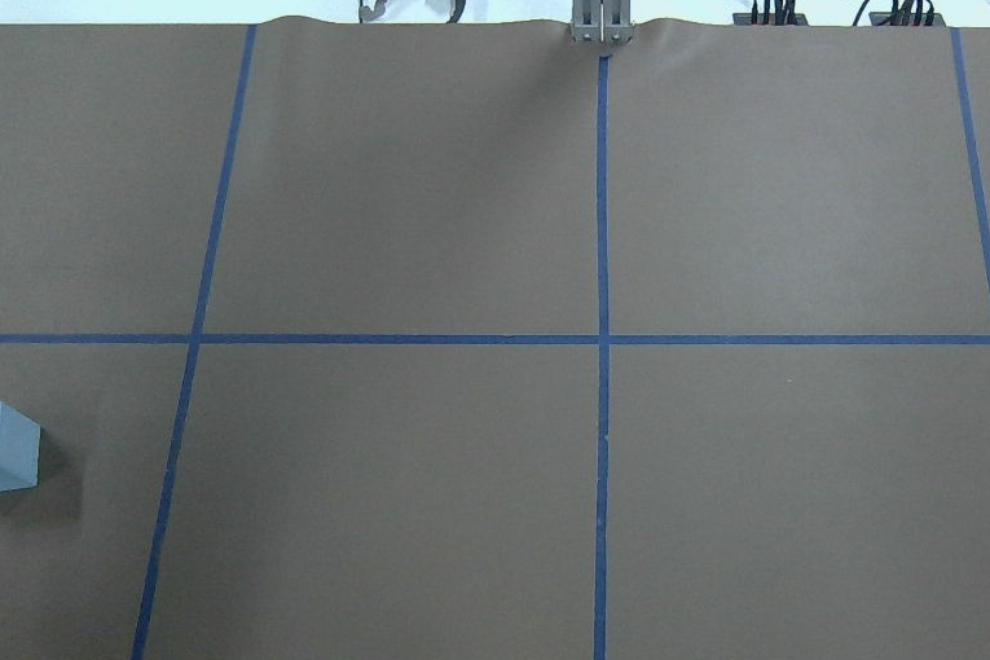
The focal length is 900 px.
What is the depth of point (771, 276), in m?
0.930
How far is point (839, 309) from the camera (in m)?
0.913
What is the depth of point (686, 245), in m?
0.941
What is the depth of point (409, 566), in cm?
82.0
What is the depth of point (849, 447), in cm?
86.2
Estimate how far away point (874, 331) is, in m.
0.906
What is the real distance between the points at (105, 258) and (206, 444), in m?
0.246
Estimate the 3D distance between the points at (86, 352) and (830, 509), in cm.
73.9
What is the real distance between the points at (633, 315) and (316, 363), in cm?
31.7
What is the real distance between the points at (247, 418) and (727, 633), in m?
0.494
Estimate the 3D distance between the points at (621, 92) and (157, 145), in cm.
50.8
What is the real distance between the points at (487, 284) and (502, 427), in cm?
16.1
